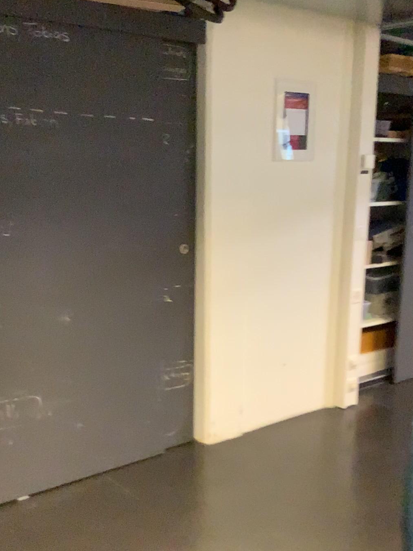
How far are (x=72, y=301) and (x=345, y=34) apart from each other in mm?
2178

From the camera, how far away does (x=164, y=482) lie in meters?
3.02

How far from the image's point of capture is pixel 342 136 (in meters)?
3.83

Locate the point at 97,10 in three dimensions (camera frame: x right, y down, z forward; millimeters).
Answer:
(-453, -1092, 2761)

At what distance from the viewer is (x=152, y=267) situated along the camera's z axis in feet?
10.4

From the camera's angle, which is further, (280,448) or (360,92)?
(360,92)

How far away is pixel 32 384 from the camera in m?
2.82

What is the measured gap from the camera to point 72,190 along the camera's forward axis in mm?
2834

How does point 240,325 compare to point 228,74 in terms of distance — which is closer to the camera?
point 228,74

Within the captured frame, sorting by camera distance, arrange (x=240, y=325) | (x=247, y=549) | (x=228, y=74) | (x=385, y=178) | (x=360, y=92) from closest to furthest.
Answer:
1. (x=247, y=549)
2. (x=228, y=74)
3. (x=240, y=325)
4. (x=360, y=92)
5. (x=385, y=178)

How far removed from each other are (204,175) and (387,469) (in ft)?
5.55

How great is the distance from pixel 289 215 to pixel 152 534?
188 cm

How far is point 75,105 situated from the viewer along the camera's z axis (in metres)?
2.79

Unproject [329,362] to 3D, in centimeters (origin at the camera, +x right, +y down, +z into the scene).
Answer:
(75, 53, 401)

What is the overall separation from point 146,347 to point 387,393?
204cm

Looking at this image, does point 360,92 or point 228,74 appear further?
point 360,92

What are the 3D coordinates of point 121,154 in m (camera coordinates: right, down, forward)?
(-0.38, -0.54, 2.97)

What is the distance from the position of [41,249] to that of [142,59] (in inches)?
38.1

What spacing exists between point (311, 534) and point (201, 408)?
1.02 metres

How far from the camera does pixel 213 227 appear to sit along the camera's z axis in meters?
3.33

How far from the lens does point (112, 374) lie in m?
3.08

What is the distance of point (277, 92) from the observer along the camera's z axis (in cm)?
346

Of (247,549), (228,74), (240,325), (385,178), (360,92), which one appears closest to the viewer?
(247,549)
